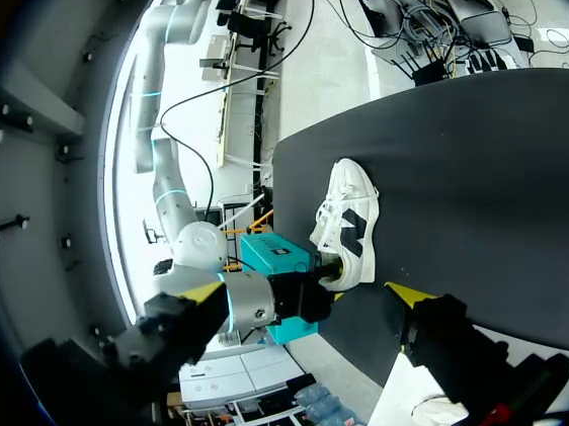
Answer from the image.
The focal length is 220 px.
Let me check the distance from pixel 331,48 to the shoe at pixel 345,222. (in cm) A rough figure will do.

201 centimeters

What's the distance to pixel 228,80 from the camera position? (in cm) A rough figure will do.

252 centimeters

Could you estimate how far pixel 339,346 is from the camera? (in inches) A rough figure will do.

22 inches

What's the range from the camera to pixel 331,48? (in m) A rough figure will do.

1.57 meters

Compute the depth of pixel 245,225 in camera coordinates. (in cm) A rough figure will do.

346 centimeters

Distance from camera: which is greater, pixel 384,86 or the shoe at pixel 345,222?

pixel 384,86

